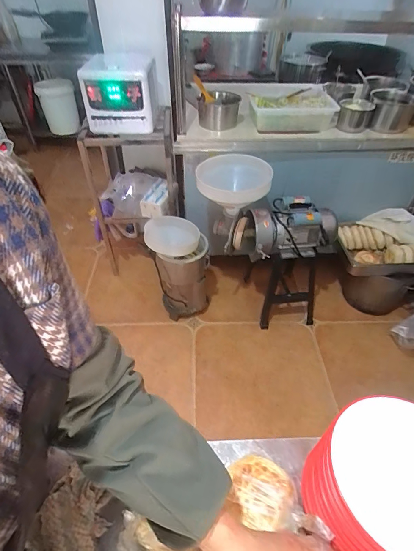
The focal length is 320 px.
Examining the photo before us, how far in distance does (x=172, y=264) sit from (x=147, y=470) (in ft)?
3.613

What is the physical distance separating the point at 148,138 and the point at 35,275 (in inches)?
50.32

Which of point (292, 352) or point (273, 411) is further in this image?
point (292, 352)

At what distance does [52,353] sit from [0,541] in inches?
5.63

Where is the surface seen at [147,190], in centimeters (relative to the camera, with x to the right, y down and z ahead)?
(-31.2, -44.5, 168.8)

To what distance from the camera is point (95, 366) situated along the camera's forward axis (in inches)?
13.04

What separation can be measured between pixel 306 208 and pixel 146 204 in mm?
764

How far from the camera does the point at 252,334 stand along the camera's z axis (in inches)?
65.09

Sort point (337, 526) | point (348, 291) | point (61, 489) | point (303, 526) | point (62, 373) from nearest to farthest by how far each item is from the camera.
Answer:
point (62, 373)
point (337, 526)
point (303, 526)
point (61, 489)
point (348, 291)

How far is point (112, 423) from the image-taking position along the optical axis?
13.20 inches

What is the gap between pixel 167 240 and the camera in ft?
4.583

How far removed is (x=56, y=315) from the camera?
24.8 centimetres

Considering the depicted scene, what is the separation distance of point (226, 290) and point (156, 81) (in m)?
1.113

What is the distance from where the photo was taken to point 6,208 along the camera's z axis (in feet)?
0.703

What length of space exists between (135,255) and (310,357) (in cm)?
118.5

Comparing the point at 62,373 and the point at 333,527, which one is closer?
the point at 62,373

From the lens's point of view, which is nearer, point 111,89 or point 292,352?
point 111,89

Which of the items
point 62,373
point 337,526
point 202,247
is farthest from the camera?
point 202,247

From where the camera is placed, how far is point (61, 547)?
42.1cm

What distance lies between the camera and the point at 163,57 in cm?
140.2

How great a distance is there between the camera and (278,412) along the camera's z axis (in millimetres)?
1352

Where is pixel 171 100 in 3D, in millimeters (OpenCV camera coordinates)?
(-167, -828, 1518)

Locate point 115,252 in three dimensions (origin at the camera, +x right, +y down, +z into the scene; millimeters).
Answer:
(-568, -144, 2003)
